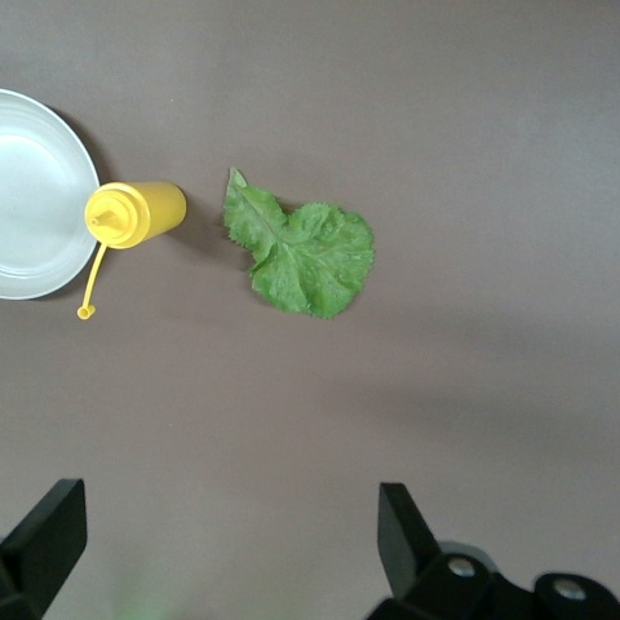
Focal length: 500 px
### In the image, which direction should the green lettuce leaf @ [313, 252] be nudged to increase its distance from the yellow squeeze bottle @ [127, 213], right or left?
right

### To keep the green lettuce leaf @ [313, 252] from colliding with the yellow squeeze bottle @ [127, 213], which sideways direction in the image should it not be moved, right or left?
left

